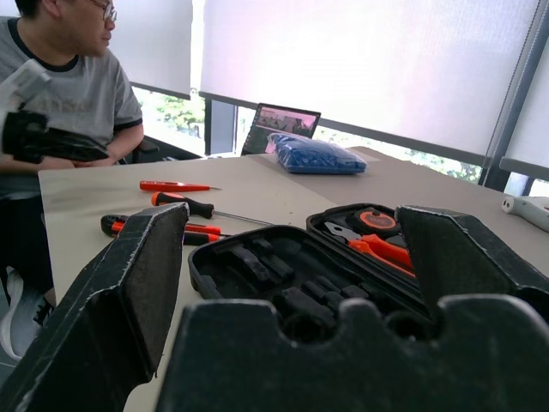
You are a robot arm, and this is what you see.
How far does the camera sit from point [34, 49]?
approx. 80.0 centimeters
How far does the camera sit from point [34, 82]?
approx. 44.3 centimeters
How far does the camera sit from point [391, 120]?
approx. 97.9 centimeters
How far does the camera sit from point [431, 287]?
approx. 8.3 centimeters
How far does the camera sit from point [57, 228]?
approx. 39.0 centimeters
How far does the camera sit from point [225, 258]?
approx. 33.4 centimeters
